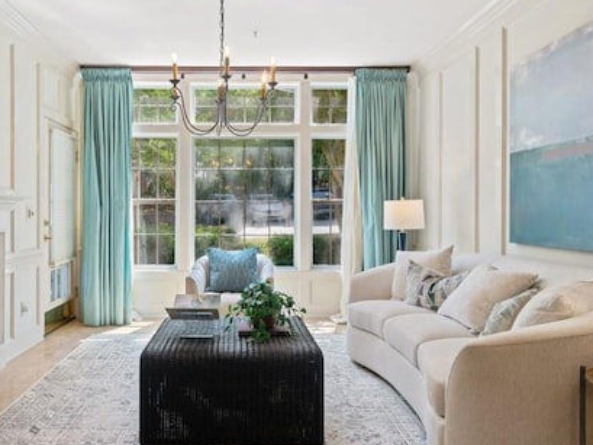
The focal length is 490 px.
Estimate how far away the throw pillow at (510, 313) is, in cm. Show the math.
Opposite edges: (480, 334), (539, 288)
Actual size ≈ 39.4 cm
Apparent size = √((539 - 480)² + (334 - 288)²) = 75 px
Distance = focal length × actual size / apparent size = 490 × 39.4 / 75 = 257.4 cm
